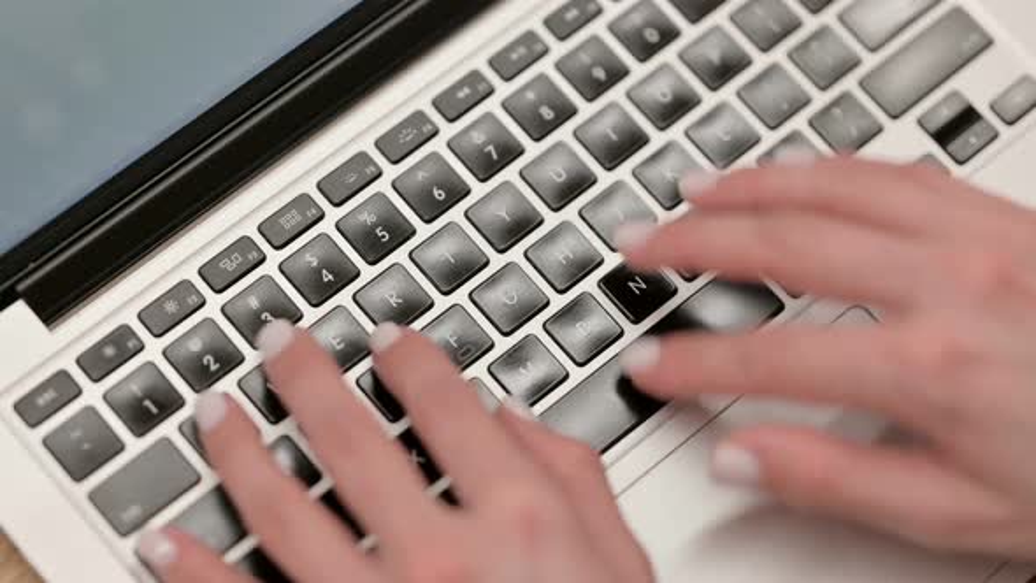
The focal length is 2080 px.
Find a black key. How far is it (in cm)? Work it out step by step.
Position in the image: (926, 62)
Edges: (875, 100), (980, 25)
Span in pixels = sqrt((980 - 875)^2 + (100 - 25)^2) = 129 px
Physical span: about 3.8 cm
Depth = focal length * physical span / span in pixels = 2080 * 3.8 / 129 = 61.3 cm
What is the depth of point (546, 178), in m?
0.59
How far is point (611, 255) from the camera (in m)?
0.59
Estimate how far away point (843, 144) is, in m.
0.60
